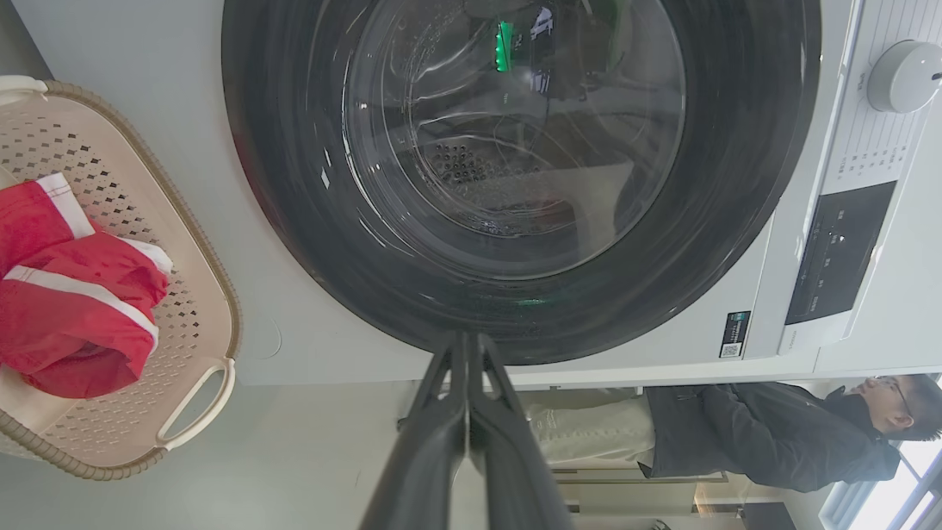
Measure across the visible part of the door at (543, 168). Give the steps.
True size ≈ 44.3 cm
Edge pixels: (244, 168), (784, 168)
Size in the image = 784 − 244 = 540 px
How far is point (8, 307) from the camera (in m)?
0.258
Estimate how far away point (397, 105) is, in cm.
38.2
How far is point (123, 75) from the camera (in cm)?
36.1
